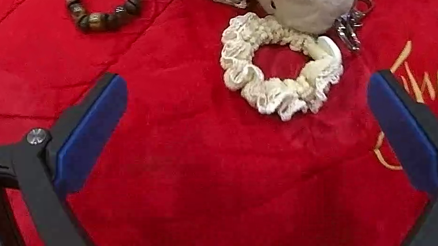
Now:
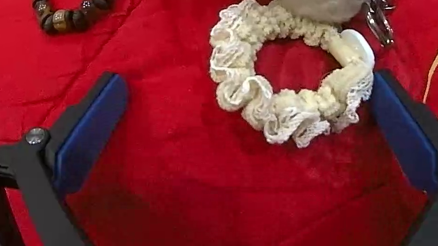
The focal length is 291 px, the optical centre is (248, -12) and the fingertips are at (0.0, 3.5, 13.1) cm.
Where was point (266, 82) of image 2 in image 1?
[260, 70]
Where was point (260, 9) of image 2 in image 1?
[259, 20]
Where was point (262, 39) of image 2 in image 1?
[259, 42]
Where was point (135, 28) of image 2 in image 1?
[159, 30]
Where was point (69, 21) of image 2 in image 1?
[104, 21]
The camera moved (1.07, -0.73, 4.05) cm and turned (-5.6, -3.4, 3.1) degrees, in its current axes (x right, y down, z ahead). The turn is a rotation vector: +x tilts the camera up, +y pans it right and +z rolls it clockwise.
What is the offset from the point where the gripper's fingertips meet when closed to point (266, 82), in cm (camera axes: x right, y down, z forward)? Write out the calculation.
Match in image 1: (260, 70)
Lens distortion: small
Without the rotation = (260, 70) rotated by (5.6, 3.4, -3.1) degrees = (280, 39)
Parallax in y = 39 - 82 = -43 px
Pixels from centre = 39 - (-12) = 51 px
Depth = (focal length * move down - pixels from centre * move ahead) / parallax = (291 * (-0.73) - 51 * 4.05) / (-43) = (-212.43 - 206.55) / (-43) = -418.98 / (-43) = 9.7 cm
Right of the camera: about 0.6 cm
Down from the camera: about 3.3 cm
From the fingertips = (right, down, depth) - fingertips = (0.6, 3.3, 9.7) - (0.0, 3.5, 13.1) = (0.6, -0.2, -3.4) cm
Would closing now pinch that exact spot? maybe
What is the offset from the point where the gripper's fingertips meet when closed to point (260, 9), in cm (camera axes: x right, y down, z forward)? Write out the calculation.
Match in image 1: (259, 20)
Lens distortion: small
Without the rotation = (259, 20) rotated by (5.6, 3.4, -3.1) degrees = (277, -10)
Parallax in y = -10 - 9 = -19 px
Pixels from centre = -10 - (-12) = 2 px
Depth = (focal length * move down - pixels from centre * move ahead) / parallax = (291 * (-0.73) - 2 * 4.05) / (-19) = (-212.43 - 8.1) / (-19) = -220.53 / (-19) = 11.6 cm
Right of the camera = (x - centre x) * depth / focal length = (260 - 248) * 11.6 / 291 = 0.5 cm
Down from the camera = (y - centre y) * depth / focal length = (9 - (-12)) * 11.6 / 291 = 0.8 cm
From the fingertips = (right, down, depth) - fingertips = (0.5, 0.8, 11.6) - (0.0, 3.5, 13.1) = (0.5, -2.7, -1.5) cm
Would closing now pinch that exact spot? no
